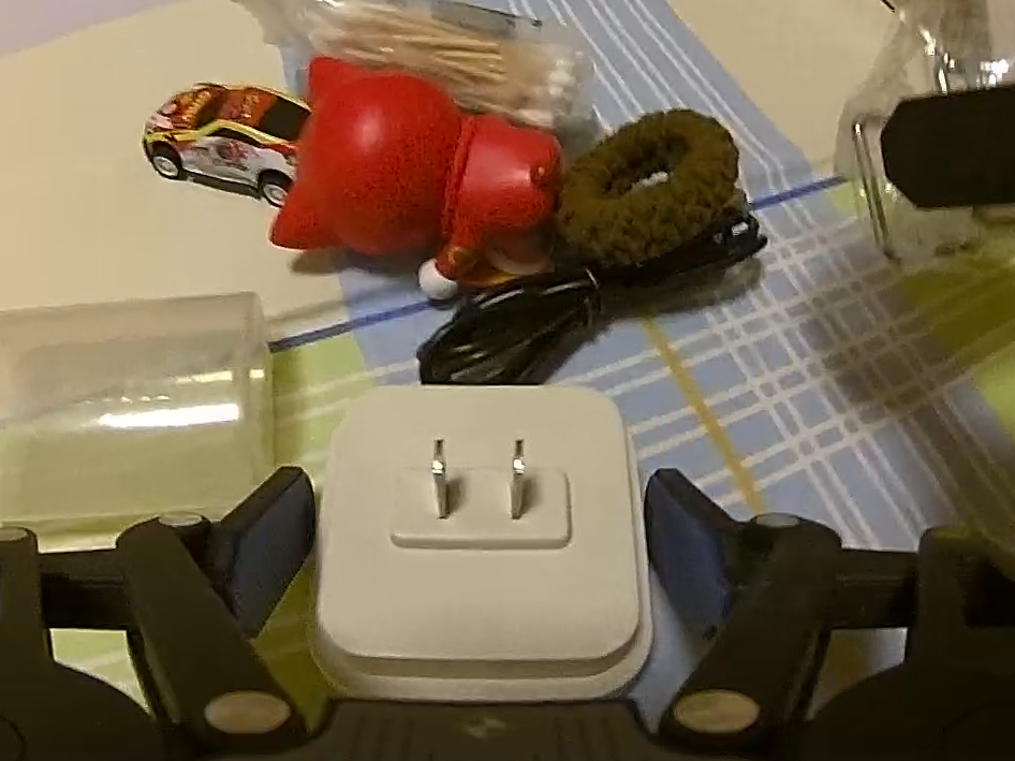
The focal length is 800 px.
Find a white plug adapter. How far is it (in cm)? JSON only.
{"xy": [477, 566], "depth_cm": 11.5}
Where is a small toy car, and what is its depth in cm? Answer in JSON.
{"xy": [221, 134], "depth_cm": 21.3}
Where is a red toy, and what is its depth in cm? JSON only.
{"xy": [394, 169], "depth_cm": 18.6}
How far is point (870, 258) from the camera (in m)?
0.213
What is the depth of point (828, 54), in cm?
27.4
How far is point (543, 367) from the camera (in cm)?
19.1
